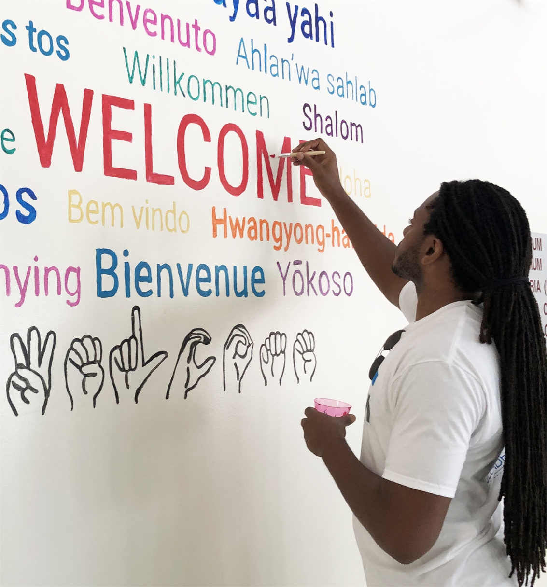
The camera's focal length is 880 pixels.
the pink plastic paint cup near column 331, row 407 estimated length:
0.08 m
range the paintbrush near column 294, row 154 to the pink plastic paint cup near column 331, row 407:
0.65 m
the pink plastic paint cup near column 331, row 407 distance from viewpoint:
1.92 m
